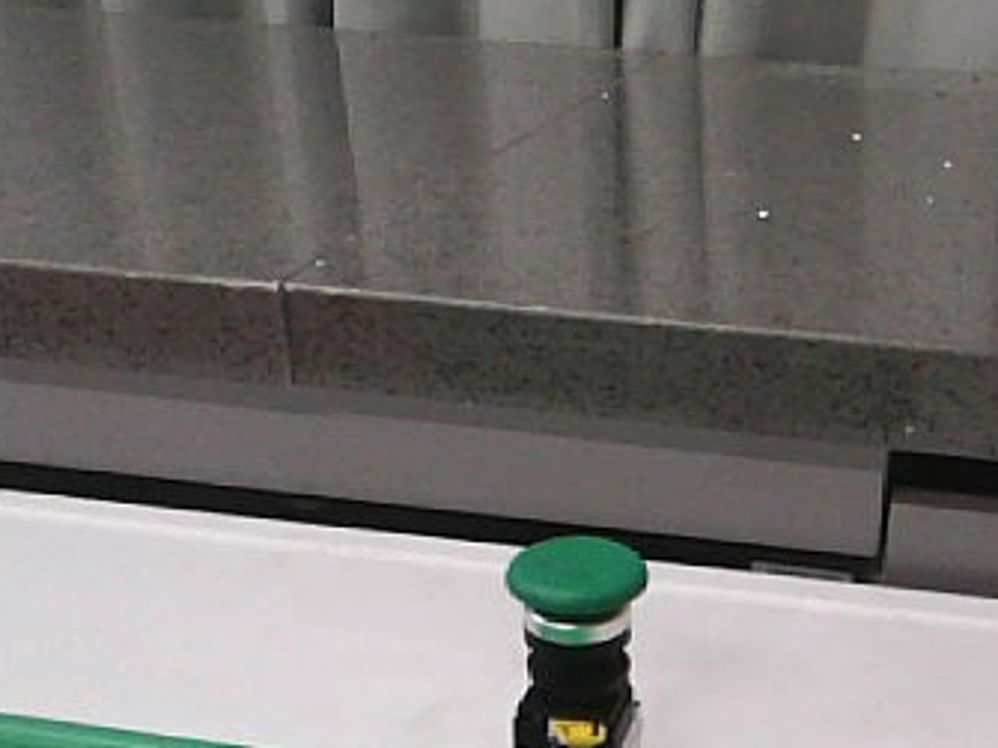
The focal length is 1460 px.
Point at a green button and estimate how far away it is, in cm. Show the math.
Position in the image: (579, 576)
Endpoints: (507, 578), (644, 578)
Apparent size = 644 - 507 = 137 px
Physical size ≈ 3.6 cm
Depth = focal length · physical size / apparent size = 1460 · 3.6 / 137 = 38.4 cm
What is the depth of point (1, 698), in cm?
46.9
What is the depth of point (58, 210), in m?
0.611
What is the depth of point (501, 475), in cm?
56.9
